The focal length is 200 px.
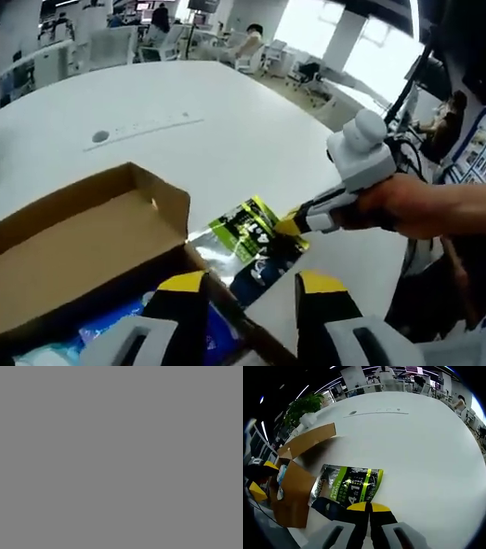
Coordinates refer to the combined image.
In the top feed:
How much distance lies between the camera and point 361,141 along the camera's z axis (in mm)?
160

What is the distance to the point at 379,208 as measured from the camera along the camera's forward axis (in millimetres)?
168

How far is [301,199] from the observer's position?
0.355m

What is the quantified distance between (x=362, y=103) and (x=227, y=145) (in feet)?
6.669

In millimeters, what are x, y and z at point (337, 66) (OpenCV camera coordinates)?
(2329, -2916, 3891)

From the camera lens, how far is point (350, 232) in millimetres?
330

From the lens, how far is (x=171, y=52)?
7.070ft

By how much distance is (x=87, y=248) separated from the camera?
13.8 centimetres

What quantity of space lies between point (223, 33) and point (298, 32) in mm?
2497

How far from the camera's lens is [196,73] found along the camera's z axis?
72.1 cm

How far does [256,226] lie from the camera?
284mm

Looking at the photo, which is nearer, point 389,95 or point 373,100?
point 373,100

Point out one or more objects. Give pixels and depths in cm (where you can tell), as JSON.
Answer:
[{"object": "pouch", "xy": [249, 245], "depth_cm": 26.1}, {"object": "wide white table", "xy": [221, 133], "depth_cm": 43.4}, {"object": "brown cardboard box", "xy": [81, 254]}]

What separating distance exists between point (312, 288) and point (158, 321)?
7.6 cm

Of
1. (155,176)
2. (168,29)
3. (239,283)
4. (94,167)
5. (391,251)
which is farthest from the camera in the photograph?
(168,29)

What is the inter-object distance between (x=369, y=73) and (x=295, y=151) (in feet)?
16.058

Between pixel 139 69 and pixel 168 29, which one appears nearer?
pixel 139 69

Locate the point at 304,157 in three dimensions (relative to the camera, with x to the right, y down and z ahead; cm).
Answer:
(14.9, -6.3, 46.2)
